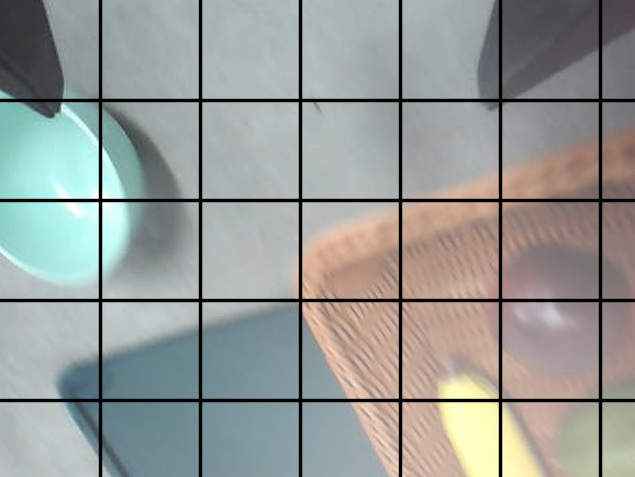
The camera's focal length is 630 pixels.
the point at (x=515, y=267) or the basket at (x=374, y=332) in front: The point at (x=515, y=267)
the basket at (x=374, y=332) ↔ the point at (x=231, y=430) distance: 18 centimetres
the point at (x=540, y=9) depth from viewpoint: 10 centimetres
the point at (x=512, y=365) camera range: 37 centimetres
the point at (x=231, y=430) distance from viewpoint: 47 centimetres
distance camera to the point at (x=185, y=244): 41 centimetres
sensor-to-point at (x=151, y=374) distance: 47 centimetres
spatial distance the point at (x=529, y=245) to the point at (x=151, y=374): 29 centimetres
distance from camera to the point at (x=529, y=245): 33 centimetres
